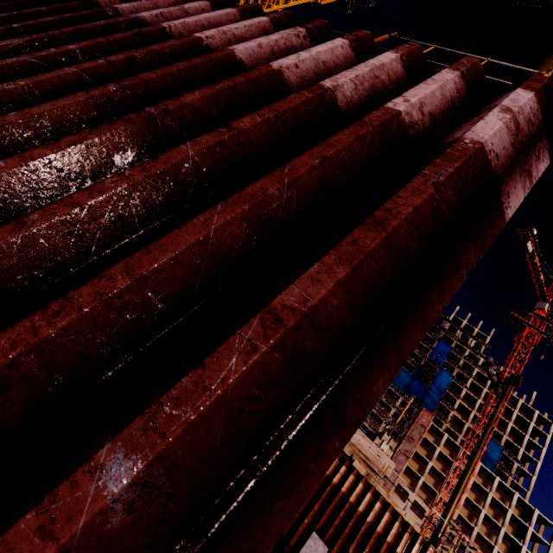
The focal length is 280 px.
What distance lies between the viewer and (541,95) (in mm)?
1867

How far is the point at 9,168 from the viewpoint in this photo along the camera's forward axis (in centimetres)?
131

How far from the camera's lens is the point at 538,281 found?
74.6 metres

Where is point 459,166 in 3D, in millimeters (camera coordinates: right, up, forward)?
(884, 533, 1338)

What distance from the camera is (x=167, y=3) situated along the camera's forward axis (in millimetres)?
3340

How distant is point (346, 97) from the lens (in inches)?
75.8

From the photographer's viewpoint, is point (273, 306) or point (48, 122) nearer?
point (273, 306)

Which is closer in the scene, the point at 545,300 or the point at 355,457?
the point at 355,457

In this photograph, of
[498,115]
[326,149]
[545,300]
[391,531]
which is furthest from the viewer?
[545,300]

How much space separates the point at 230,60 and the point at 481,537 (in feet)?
296

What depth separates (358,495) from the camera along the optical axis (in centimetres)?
1327

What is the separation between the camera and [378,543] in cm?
1233

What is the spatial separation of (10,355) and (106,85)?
1.89 metres

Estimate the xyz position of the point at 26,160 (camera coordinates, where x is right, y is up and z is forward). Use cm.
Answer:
(-122, 57, 135)

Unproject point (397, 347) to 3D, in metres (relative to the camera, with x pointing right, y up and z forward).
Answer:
(0.48, -0.28, 1.09)

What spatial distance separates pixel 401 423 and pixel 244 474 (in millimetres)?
86935

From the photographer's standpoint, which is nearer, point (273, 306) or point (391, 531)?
point (273, 306)

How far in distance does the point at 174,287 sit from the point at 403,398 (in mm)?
82262

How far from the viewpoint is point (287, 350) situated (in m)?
0.83

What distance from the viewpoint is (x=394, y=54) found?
2.22 m

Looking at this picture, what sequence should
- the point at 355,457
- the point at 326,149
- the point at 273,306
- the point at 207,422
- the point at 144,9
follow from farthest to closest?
the point at 355,457 > the point at 144,9 > the point at 326,149 > the point at 273,306 > the point at 207,422

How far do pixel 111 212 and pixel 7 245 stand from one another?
376mm

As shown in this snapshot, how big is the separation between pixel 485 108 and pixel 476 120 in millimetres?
312
